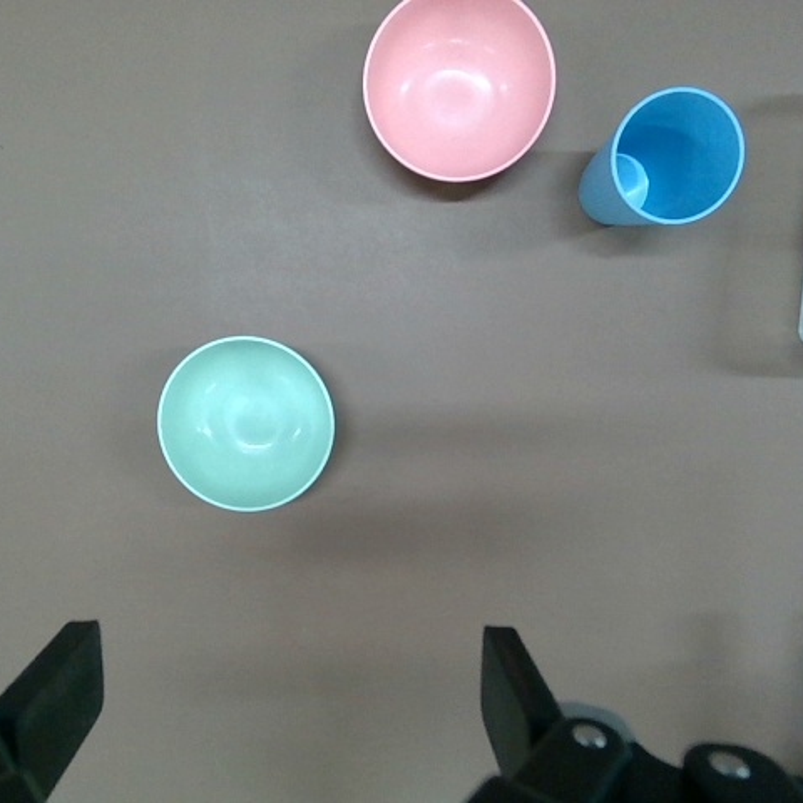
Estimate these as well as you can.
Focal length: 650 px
[INFO] sideways offset of the green bowl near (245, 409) from fingertips: 6 cm to the left
[INFO] fingertip plane to the green bowl: 37 cm
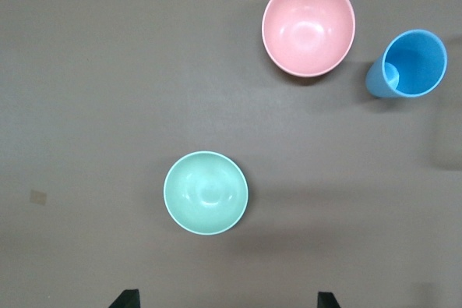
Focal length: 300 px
[INFO] sideways offset of the pink bowl near (308, 34) from fingertips: 11 cm to the right
[INFO] fingertip plane to the pink bowl near (308, 34): 34 cm
